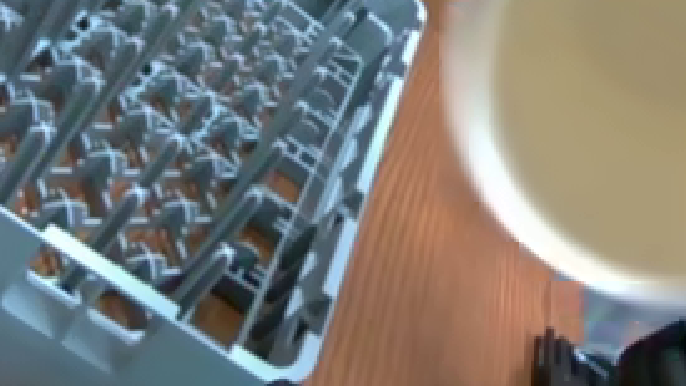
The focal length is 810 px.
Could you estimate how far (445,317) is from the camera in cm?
65.9

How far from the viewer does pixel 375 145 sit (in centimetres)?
55.7

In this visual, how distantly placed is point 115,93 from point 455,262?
0.32m

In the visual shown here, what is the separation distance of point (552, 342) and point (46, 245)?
45.9cm

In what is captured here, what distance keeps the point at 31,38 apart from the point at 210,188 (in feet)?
0.47

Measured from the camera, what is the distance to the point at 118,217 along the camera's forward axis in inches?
16.43

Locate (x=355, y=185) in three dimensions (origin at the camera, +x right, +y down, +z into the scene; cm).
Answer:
(0.9, -0.5, 51.5)

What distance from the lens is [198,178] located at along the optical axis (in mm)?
559

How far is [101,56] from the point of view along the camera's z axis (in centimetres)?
58.1

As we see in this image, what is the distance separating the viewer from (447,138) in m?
0.85

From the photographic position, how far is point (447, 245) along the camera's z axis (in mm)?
723

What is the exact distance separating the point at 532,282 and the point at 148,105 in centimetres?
39.5

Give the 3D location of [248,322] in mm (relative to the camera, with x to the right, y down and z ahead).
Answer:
(-56, 78, 510)

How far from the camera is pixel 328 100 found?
2.274ft

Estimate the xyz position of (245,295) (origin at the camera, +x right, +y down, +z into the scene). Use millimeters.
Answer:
(-59, 64, 528)

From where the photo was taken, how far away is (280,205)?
59.7 cm

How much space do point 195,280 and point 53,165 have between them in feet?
0.40

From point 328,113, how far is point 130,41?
0.22m
